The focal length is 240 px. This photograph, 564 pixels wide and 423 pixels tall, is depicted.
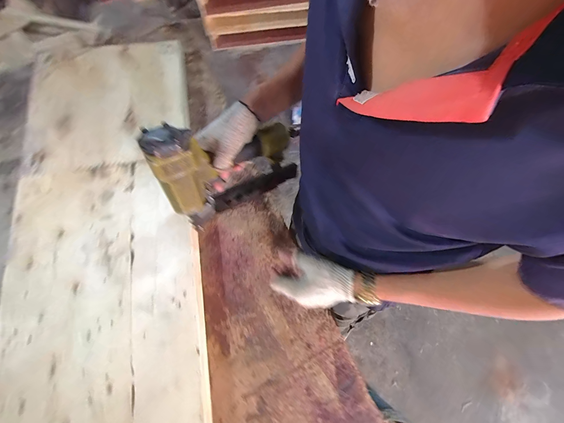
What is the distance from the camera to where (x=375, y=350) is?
122.0 cm

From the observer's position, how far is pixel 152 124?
64.8 centimetres

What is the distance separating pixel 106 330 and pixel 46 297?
0.157 metres

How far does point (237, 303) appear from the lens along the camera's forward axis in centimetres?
59.2

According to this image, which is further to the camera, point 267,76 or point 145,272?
point 267,76

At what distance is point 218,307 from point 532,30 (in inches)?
25.09

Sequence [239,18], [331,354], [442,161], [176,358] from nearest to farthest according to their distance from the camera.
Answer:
[442,161] → [176,358] → [331,354] → [239,18]

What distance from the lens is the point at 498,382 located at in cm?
116.8

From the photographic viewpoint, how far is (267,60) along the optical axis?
158.3 centimetres

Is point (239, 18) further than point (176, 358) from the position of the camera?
Yes

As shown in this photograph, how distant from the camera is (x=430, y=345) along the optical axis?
1224 mm

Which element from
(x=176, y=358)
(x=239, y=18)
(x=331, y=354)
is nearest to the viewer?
(x=176, y=358)

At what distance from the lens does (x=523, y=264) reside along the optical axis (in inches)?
10.67

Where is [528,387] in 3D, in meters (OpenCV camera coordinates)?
(1.190, 0.849, 1.157)

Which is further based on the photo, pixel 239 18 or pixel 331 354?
pixel 239 18

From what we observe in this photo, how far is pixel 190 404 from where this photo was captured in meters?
0.489

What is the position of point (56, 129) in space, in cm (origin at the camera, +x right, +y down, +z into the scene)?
(-58.3, -21.2, 61.8)

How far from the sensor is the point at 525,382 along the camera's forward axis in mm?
1161

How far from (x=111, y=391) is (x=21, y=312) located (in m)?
0.264

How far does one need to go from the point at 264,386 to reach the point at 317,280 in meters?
0.337

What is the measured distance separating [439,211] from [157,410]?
619mm

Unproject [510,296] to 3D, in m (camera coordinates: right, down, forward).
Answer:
(0.289, 0.107, 0.303)

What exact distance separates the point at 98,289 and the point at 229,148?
447 mm
